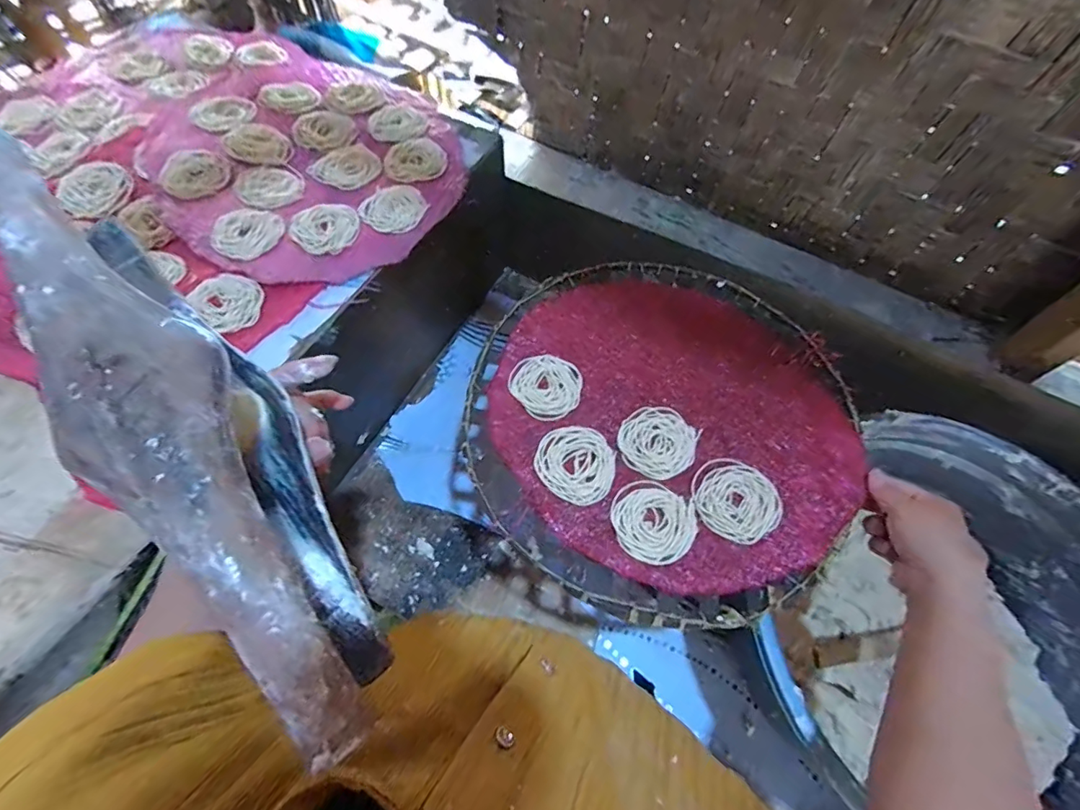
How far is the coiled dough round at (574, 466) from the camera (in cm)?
46.7
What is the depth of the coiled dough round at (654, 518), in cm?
44.1
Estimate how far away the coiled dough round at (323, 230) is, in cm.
53.7
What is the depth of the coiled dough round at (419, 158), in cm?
60.2
